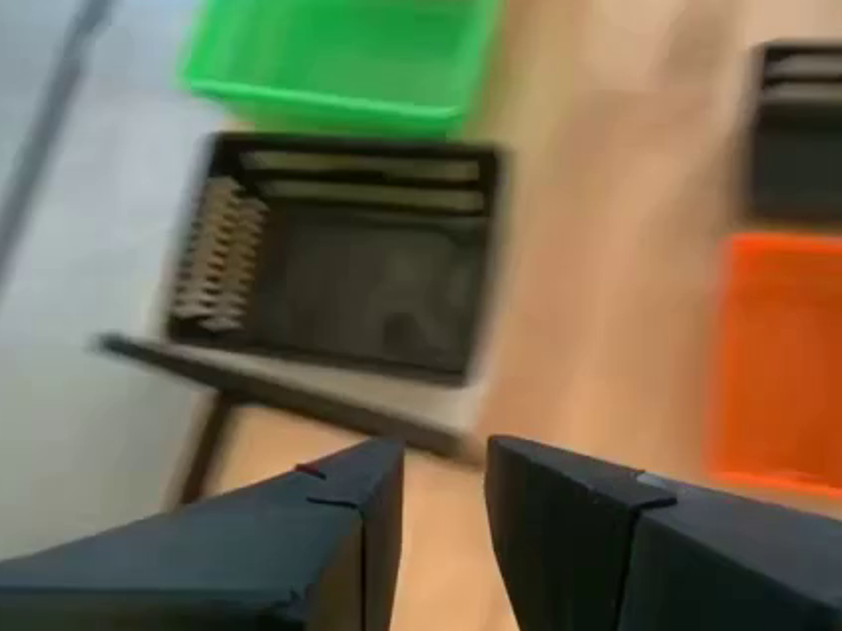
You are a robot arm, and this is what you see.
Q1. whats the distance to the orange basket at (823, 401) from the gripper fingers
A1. approx 41.5 centimetres

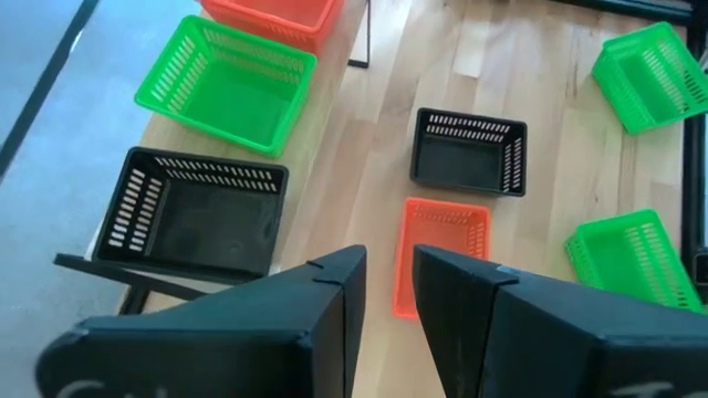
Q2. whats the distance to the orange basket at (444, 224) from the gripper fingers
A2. approx 42.9 centimetres

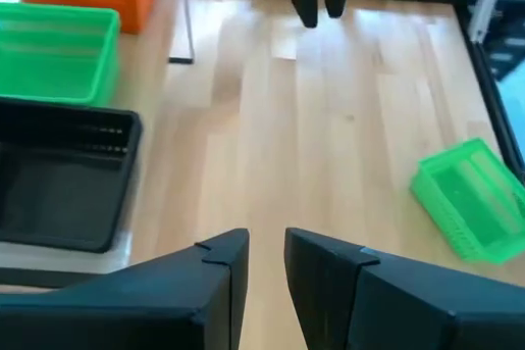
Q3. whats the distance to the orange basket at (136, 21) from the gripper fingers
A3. approx 36.6 centimetres

